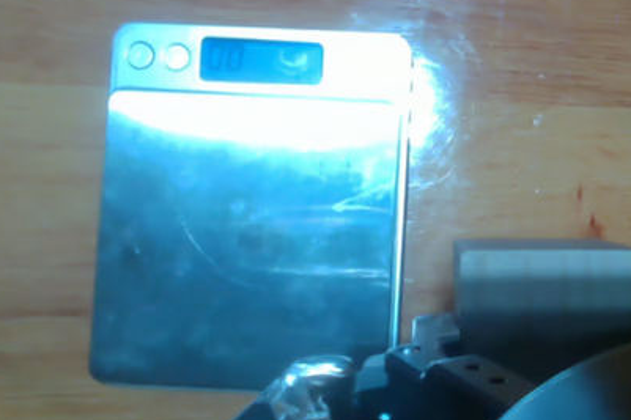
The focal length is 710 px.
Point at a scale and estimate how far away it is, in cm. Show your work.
Pixel: (252, 236)
Edge pixels: (242, 390), (259, 28)
Size in pixels = √((259 − 242)² + (390 − 28)²) = 362 px
True size ≈ 12.6 cm
Depth = focal length × true size / size in pixels = 710 × 12.6 / 362 = 24.7 cm
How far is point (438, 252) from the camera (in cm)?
25.8
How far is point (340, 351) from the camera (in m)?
0.245
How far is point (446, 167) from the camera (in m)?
0.260
